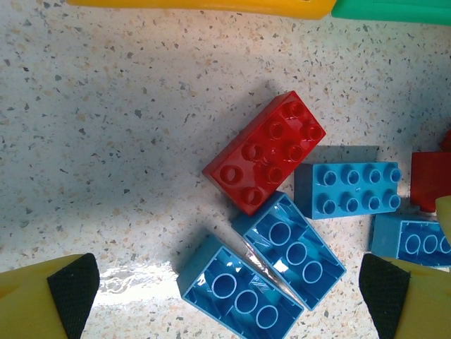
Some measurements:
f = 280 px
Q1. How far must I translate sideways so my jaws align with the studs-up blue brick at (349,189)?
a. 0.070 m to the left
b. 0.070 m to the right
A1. b

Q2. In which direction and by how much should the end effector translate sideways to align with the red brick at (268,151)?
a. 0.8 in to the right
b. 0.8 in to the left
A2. a

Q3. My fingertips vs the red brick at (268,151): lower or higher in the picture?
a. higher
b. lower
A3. b

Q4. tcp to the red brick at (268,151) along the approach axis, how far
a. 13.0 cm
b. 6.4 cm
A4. b

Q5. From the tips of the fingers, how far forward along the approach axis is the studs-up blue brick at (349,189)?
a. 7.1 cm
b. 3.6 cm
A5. a

